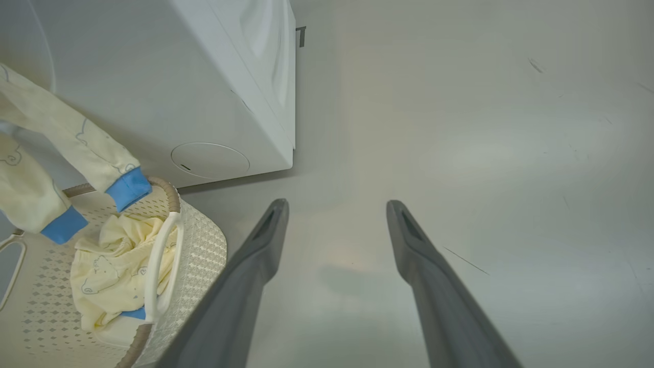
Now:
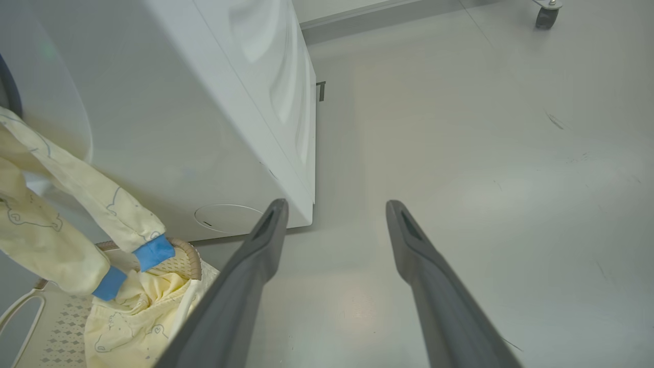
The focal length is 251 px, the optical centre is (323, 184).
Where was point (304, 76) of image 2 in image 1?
[281, 15]
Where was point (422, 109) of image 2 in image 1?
[405, 53]
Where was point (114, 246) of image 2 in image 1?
[90, 188]
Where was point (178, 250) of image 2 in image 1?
[156, 188]
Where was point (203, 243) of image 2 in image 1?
[185, 190]
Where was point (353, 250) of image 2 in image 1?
[334, 191]
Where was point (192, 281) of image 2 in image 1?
[170, 213]
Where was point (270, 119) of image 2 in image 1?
[242, 48]
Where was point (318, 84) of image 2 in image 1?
[297, 29]
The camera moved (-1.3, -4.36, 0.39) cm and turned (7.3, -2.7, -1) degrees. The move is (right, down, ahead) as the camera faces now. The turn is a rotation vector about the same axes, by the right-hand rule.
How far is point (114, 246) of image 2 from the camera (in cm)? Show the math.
Same point in image 1: (90, 188)
Lens distortion: too large to triangulate
Depth ~ 34.3 cm
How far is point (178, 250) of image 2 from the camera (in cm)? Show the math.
Same point in image 1: (156, 188)
Lens distortion: small
With the camera's turn undone = (156, 188) rotated by (-7.3, 2.7, 1) degrees = (171, 217)
Parallax in y = 217 - 250 = -33 px
Pixels from centre = 217 - 184 = 33 px
Depth = (focal length * move down - pixels from centre * move ahead) / parallax = (251 * (-4.36) - 33 * 0.39) / (-33) = (-1094.36 - 12.87) / (-33) = -1107.23 / (-33) = 33.6 cm
